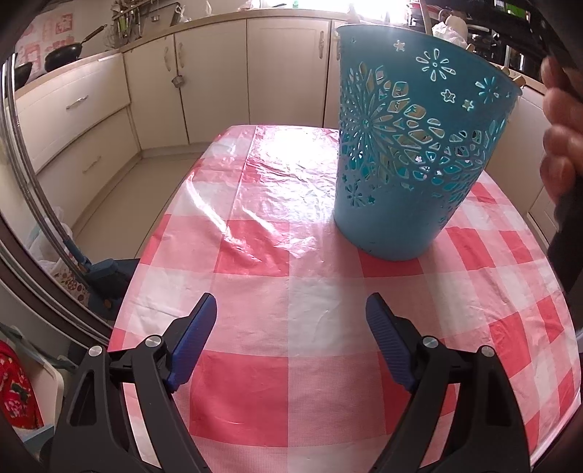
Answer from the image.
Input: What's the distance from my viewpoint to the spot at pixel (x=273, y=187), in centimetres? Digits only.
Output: 22.4
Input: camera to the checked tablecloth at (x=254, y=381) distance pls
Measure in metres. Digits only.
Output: 0.104
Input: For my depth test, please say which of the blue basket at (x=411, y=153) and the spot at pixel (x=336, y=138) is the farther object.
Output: spot at pixel (x=336, y=138)
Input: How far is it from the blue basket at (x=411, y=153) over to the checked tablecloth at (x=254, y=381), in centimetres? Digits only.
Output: 15.0
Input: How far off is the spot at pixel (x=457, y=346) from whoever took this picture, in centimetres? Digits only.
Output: 11.2
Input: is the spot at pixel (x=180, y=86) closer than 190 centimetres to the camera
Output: yes
